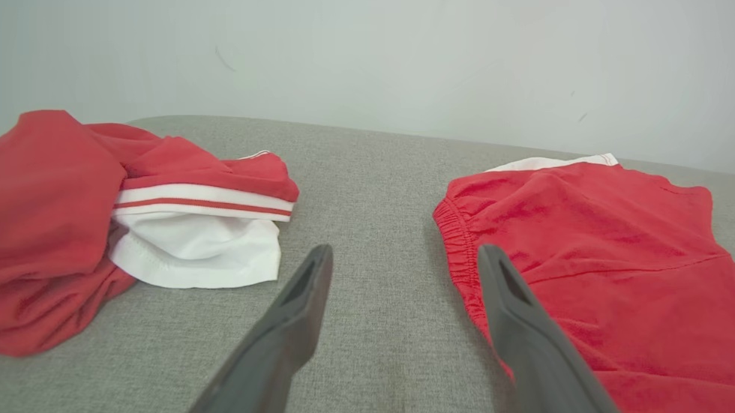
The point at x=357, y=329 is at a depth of 20 centimeters.
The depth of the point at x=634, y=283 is 22 centimeters.
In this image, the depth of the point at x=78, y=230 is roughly 19 centimeters.
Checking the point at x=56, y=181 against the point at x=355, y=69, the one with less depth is the point at x=56, y=181.
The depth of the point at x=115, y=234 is 22 centimeters.
